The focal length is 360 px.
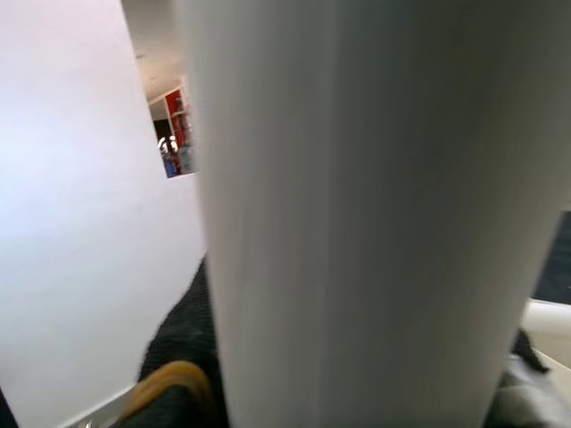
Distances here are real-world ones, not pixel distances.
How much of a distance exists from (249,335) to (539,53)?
6.2cm

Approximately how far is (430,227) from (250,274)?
0.03 meters

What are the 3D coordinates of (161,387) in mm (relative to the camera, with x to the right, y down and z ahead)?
(-21, 31, 61)

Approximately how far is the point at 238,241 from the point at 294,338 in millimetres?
19

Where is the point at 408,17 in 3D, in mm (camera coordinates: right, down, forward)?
(15, -23, 43)

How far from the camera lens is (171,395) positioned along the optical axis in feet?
0.20

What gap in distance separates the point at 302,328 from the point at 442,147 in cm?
3.6

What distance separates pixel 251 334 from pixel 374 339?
22 millimetres

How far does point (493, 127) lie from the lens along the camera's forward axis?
0.155 feet

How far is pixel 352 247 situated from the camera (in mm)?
53

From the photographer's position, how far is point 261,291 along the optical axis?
60 mm

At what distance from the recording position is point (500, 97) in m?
0.05

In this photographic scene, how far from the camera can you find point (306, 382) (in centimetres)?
6.4

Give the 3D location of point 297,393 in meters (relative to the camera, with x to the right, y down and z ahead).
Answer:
(0.002, 0.034, 0.065)

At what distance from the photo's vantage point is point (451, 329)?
0.06 metres

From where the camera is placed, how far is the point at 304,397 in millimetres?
65

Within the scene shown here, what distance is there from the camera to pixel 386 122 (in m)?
0.05

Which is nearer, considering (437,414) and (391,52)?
(391,52)

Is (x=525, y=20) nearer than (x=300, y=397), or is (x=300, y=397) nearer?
(x=525, y=20)

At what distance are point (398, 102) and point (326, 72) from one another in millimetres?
10
